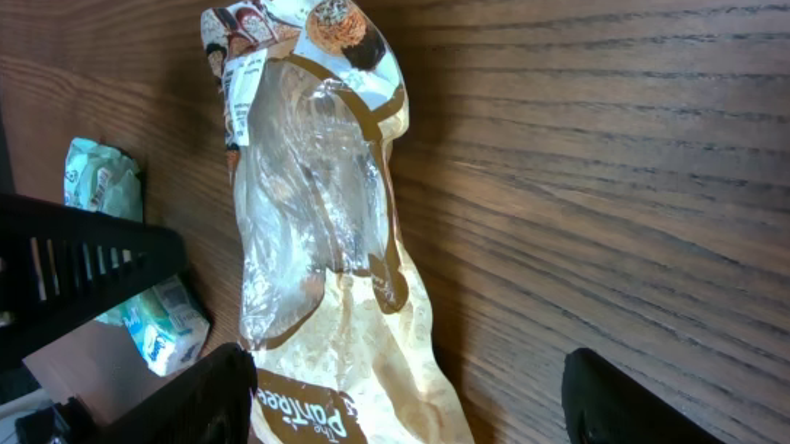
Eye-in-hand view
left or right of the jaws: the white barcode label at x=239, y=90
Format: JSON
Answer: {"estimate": "left"}
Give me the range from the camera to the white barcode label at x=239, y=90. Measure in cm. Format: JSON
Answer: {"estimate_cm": 18.9}
